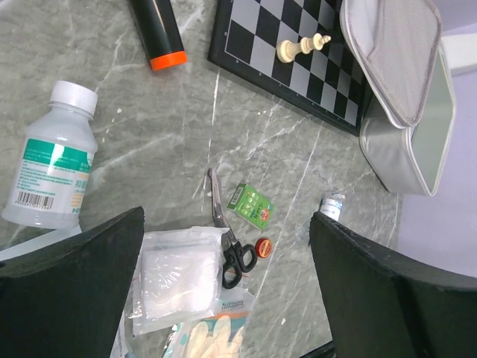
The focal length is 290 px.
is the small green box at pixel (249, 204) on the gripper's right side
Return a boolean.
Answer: True
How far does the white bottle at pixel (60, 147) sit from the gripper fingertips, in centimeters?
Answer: 12.3 centimeters.
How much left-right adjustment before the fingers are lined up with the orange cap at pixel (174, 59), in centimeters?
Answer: Left 5.1 centimeters.
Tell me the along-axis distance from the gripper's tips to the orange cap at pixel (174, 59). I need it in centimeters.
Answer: 15.9 centimeters.
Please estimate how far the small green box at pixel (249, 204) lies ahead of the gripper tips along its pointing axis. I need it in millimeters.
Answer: 117 millimeters.
